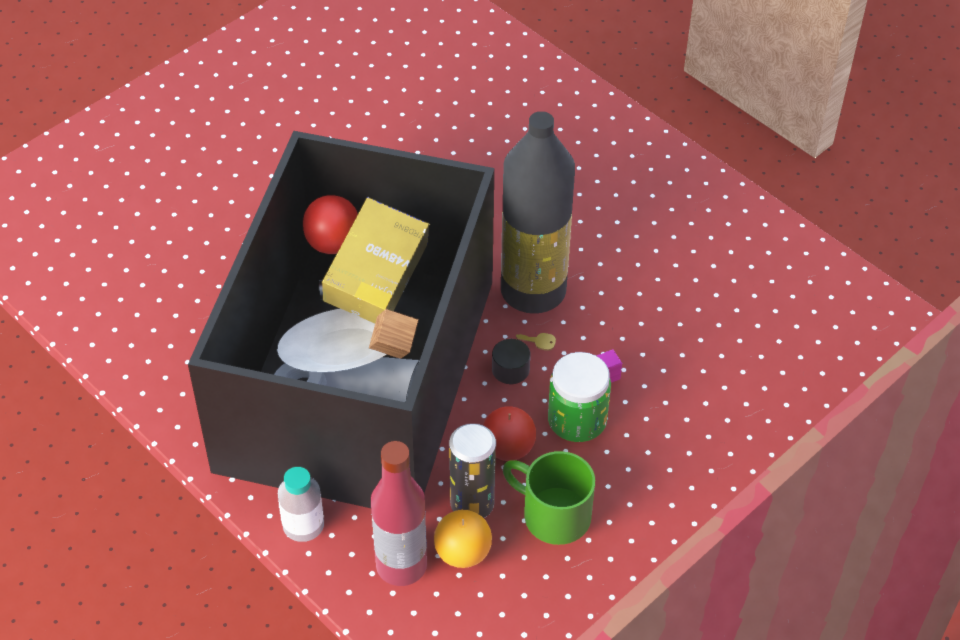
how far away is the point at (305, 311) from the camera in this shot
[m] Return JSON.
=> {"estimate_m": 2.22}
how far away is the bottle at (398, 519) from the camera in this shot
[m] Return JSON.
=> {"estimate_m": 1.86}
how far away is the cylinder at (511, 361) from the camera in this shot
[m] Return JSON.
=> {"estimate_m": 2.13}
how far away is the block at (393, 334) from the camera in this shot
[m] Return JSON.
=> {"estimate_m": 1.98}
how far away is the can at (472, 469) from the camera in this shot
[m] Return JSON.
=> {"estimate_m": 1.93}
how far away is the point at (429, 229) from the camera in this shot
[m] Return JSON.
=> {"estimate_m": 2.19}
How far does the camera sit from the point at (518, 412) in m? Return JSON.
=> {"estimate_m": 2.05}
Estimate depth: the point at (99, 129). [m] Return JSON.
=> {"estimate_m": 2.43}
